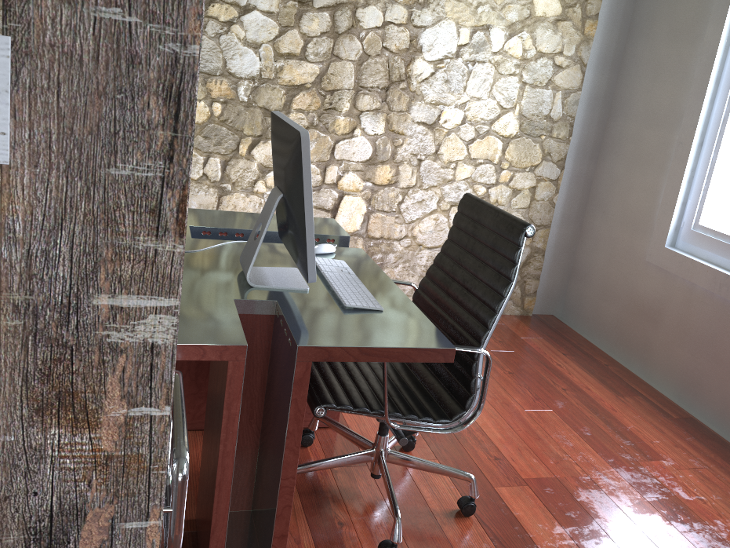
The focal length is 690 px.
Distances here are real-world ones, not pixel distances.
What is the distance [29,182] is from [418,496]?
2.03 m

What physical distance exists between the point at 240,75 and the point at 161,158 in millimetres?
2921

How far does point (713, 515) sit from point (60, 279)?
103 inches

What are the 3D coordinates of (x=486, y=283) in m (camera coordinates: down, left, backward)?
(0.03, -0.37, -2.14)

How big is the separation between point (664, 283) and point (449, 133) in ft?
4.55

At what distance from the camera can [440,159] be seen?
3.90 metres

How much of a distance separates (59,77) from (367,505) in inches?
77.5

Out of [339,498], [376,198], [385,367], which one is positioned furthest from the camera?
[376,198]

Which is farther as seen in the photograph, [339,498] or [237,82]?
[237,82]

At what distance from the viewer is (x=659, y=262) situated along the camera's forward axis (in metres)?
3.70

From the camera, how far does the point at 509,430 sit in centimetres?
297

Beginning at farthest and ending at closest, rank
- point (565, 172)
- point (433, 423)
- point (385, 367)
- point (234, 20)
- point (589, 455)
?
point (565, 172)
point (234, 20)
point (589, 455)
point (433, 423)
point (385, 367)

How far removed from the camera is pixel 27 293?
703 millimetres

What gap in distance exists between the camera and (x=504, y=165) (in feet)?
13.2

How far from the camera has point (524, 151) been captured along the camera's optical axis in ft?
13.2

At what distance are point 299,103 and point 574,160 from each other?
1.72 meters

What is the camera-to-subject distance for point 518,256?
6.66 feet

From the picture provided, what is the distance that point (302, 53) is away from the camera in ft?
11.5

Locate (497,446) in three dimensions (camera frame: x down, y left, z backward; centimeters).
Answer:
(69, -53, -283)

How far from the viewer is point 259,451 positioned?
208 centimetres

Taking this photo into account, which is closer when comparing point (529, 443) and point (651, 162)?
point (529, 443)

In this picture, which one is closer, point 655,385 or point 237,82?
point 237,82

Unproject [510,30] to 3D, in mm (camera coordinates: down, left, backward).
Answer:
(-1336, -801, -3769)
